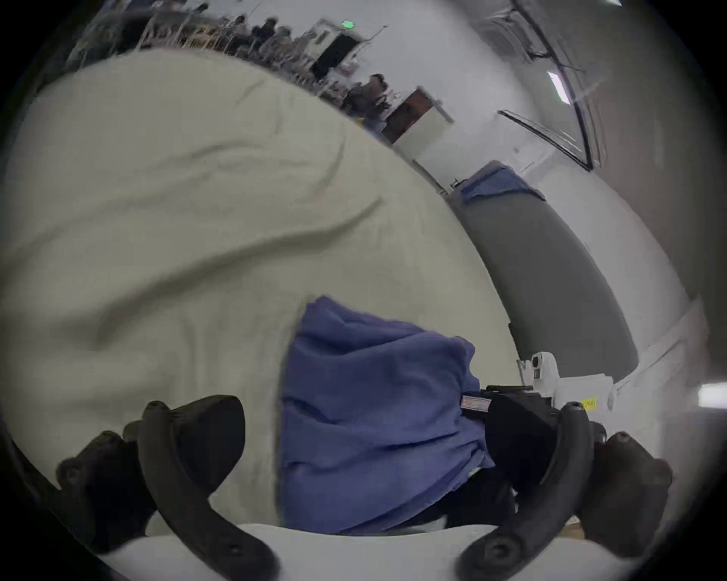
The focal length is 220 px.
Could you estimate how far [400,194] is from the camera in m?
0.58

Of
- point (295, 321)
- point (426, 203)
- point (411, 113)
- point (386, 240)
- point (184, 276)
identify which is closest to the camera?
point (184, 276)

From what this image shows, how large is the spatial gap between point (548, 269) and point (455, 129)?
7.32 meters

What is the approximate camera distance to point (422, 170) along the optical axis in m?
6.70

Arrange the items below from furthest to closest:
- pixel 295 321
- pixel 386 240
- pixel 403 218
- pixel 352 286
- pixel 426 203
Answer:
pixel 426 203 → pixel 403 218 → pixel 386 240 → pixel 352 286 → pixel 295 321

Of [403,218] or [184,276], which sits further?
[403,218]

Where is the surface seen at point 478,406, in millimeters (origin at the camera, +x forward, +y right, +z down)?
(226, 147, 148)

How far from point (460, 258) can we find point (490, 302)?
204 mm

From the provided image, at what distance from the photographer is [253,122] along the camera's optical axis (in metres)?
0.28

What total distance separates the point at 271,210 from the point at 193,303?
12.9cm

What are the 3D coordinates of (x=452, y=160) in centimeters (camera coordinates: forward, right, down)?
(632.7, 312.7, -464.8)

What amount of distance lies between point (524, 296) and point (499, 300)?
5.01 inches

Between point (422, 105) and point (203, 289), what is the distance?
24.901ft

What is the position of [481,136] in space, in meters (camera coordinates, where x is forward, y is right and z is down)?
(5.449, 4.062, -5.349)

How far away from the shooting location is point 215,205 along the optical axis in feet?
0.51

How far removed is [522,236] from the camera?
0.88 metres

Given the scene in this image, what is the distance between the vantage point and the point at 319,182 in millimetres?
301

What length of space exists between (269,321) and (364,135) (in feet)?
3.31

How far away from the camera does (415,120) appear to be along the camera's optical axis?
17.176 ft

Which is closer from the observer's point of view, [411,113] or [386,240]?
[386,240]

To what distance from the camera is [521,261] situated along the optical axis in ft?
2.81

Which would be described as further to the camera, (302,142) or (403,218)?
(403,218)

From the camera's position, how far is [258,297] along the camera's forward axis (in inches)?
6.11
